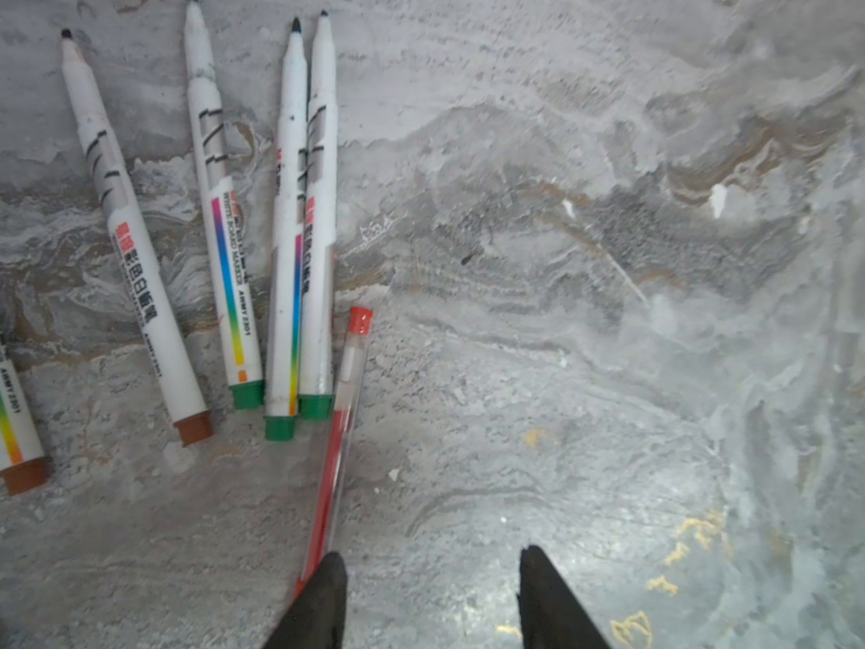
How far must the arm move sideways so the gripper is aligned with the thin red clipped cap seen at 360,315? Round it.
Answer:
0.02 m left
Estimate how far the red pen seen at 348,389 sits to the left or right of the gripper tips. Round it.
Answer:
0.03 m left
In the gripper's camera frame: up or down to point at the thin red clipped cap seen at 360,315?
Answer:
Up
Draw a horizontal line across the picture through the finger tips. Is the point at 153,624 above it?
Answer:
No
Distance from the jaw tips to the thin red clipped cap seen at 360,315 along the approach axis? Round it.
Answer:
0.07 m
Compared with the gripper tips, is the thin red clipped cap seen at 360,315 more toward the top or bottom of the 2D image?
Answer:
Top
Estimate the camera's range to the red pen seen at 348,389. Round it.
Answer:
0.14 m
